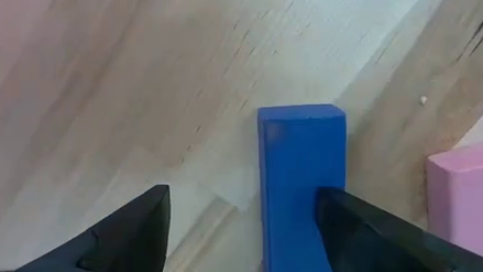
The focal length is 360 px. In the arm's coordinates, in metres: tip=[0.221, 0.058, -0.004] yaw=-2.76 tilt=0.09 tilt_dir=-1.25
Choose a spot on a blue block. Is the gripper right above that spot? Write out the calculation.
Blue block: at (300, 209)
Where the gripper would land: (247, 192)
Offset right in the picture ~ 0.014 m
Offset up in the picture ~ 0.001 m
Picture right, in the arm's axes = (cos(yaw), sin(yaw)) = (cos(-2.76), sin(-2.76)) = (-0.928, -0.372)
Picture up, in the arm's axes = (-sin(yaw), cos(yaw)) = (0.372, -0.928)
Move = offset right * picture right + offset up * picture up = 0.014 * (-0.928, -0.372) + 0.001 * (0.372, -0.928) = (-0.013, -0.006) m
Target = tip + move = (0.221, 0.058) + (-0.013, -0.006) = (0.208, 0.052) m
Length of the move = sqrt((-0.013)**2 + (-0.006)**2) = 0.014 m
Lined up (within 0.02 m)? 0.014 < 0.02, so yes
